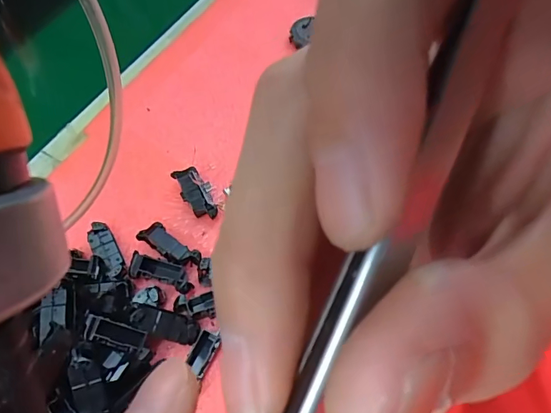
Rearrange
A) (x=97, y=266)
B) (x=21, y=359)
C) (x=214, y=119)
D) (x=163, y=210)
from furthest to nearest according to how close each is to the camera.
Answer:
(x=214, y=119), (x=163, y=210), (x=97, y=266), (x=21, y=359)

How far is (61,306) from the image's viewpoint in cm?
30.7

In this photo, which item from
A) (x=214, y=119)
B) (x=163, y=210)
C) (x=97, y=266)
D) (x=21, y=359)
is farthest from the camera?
(x=214, y=119)

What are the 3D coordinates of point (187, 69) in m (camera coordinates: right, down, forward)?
(-0.091, -0.142, 0.456)

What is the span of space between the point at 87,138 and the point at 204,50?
153 millimetres

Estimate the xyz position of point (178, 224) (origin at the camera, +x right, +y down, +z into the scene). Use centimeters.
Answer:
(-8.4, 1.6, 38.2)

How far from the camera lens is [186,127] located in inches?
16.96

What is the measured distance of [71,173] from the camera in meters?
0.398

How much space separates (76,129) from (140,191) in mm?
108

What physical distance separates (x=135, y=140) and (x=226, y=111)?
0.093 metres

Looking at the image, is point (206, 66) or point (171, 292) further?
point (206, 66)

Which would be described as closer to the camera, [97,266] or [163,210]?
[97,266]

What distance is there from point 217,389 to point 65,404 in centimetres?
10.2

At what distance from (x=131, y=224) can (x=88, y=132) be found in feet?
0.401

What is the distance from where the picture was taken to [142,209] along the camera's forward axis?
0.388 meters

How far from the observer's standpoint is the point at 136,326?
1.021 ft

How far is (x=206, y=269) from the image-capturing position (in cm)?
34.4

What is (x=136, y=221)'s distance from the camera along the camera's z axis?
0.381 metres

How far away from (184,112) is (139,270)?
0.172 m

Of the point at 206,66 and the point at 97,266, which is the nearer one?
the point at 97,266

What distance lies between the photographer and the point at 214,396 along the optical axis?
317 millimetres

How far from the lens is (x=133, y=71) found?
47.3 centimetres

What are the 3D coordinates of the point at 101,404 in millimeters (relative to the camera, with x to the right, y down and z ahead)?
(-113, 129, 284)
